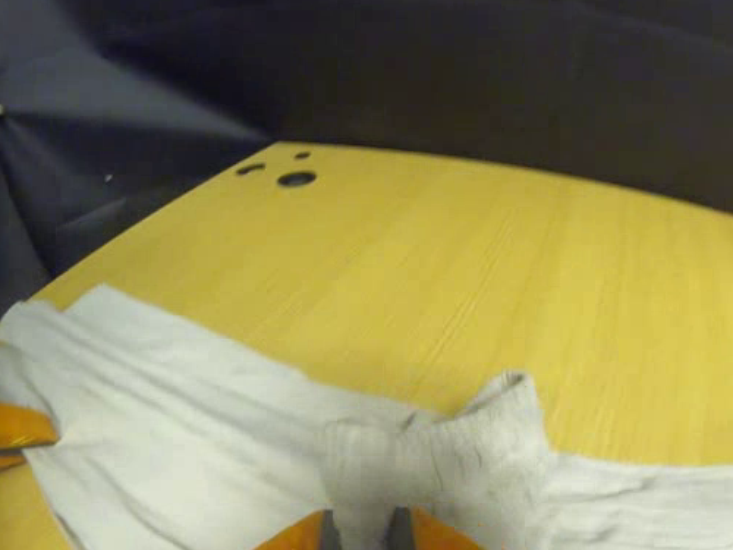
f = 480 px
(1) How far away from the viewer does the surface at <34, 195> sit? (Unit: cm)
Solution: The surface at <34, 195> has a depth from the camera of 71.0 cm.
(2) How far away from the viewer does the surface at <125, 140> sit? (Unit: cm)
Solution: The surface at <125, 140> has a depth from the camera of 70.6 cm.
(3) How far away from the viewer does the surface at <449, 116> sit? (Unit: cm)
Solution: The surface at <449, 116> has a depth from the camera of 58.7 cm.
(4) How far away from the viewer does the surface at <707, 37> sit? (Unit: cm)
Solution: The surface at <707, 37> has a depth from the camera of 33.4 cm.
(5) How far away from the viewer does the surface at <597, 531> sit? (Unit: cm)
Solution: The surface at <597, 531> has a depth from the camera of 16.5 cm.
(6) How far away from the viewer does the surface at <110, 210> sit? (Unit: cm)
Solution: The surface at <110, 210> has a depth from the camera of 78.9 cm.
